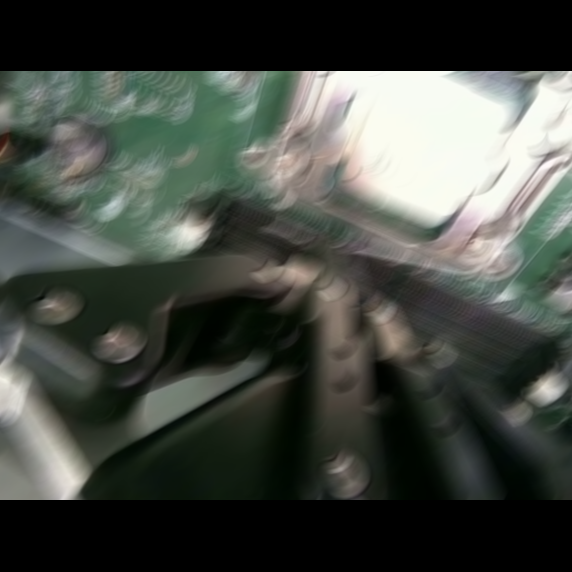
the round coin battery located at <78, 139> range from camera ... 16 cm
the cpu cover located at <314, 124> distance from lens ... 14 cm
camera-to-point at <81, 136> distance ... 16 cm
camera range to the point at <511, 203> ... 13 cm
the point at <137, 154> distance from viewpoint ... 17 cm
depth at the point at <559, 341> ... 16 cm
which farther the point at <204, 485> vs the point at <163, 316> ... the point at <163, 316>
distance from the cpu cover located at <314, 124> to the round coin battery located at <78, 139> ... 9 cm
